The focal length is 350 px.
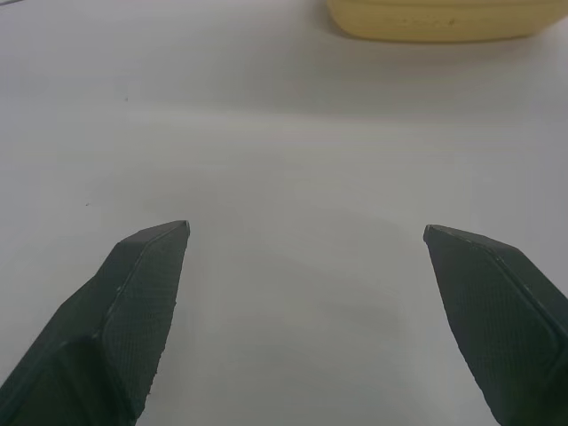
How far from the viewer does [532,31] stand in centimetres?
20.1

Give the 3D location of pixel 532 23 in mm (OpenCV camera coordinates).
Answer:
(139, -107, 195)

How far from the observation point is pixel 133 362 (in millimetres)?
65

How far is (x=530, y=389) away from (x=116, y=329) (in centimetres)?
7.2

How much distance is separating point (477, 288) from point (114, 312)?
0.07 metres

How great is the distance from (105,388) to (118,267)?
0.83 inches

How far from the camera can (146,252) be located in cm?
7.2

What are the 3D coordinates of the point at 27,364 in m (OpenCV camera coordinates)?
(-0.040, 0.024, 0.054)

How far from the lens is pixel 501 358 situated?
2.62 inches

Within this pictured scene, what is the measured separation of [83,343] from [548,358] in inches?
2.97

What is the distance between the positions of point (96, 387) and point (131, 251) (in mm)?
25

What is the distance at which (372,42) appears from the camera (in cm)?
22.7

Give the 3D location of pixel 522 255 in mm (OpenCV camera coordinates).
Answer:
(49, 9, 71)

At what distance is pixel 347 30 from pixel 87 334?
0.732 ft

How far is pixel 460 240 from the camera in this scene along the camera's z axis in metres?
0.08

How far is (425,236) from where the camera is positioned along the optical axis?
10.3 cm

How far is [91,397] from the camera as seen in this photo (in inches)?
2.27

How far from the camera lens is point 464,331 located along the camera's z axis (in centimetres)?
7.9
